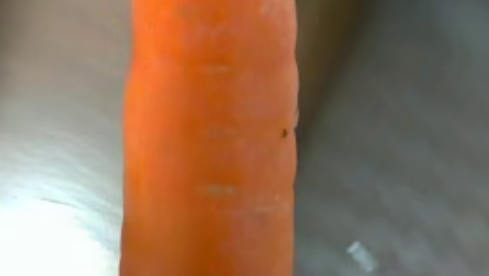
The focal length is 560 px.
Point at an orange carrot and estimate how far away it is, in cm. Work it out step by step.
Location: (211, 95)
Edges: (125, 164), (295, 168)
Span in the image = √((295 − 125)² + (168 − 164)²) = 170 px
Physical span ≈ 2.5 cm
Distance = focal length × physical span ÷ span in the image = 560 × 2.5 ÷ 170 = 8.2 cm
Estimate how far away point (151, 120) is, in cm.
7.9
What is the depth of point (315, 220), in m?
0.22
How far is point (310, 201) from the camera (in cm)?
21.5
